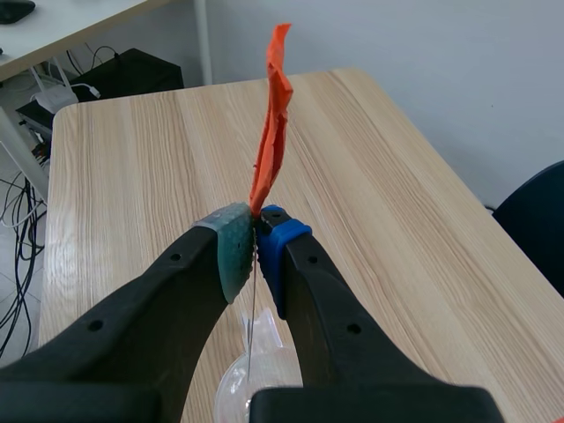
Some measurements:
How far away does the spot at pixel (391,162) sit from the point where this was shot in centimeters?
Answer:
57.0
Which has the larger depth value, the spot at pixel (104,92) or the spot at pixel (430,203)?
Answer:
spot at pixel (104,92)
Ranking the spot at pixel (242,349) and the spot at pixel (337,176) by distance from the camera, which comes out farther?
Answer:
spot at pixel (337,176)
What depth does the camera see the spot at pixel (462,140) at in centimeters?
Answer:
91.2
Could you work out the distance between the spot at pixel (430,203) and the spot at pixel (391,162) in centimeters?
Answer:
9.4
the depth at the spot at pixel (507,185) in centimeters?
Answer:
89.1
